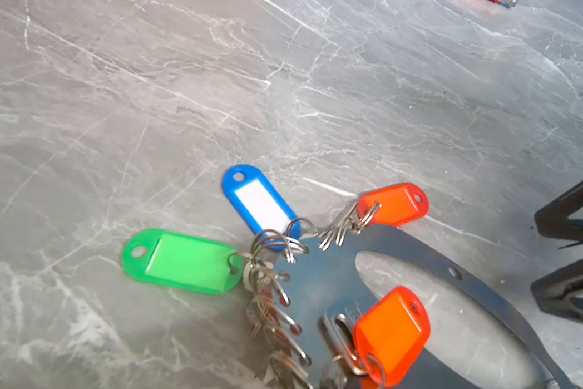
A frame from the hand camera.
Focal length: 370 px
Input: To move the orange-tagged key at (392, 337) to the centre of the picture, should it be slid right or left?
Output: Left.
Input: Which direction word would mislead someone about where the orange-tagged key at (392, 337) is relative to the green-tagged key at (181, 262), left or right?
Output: Left.
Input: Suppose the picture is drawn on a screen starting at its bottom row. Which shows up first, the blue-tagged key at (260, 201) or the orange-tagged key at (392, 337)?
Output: The orange-tagged key.
